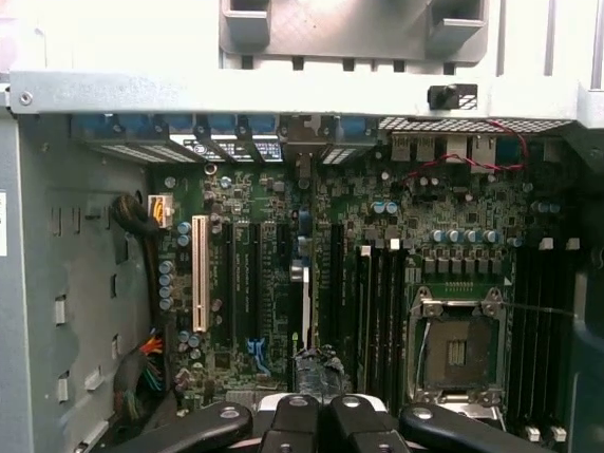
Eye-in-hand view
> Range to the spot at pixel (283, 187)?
Estimated at 314 mm.
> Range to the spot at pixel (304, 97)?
Estimated at 163 mm.
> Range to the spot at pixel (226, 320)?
Estimated at 317 mm.
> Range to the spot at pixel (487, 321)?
Estimated at 321 mm.
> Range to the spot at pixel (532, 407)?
Estimated at 323 mm.
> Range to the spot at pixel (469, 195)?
Estimated at 306 mm.
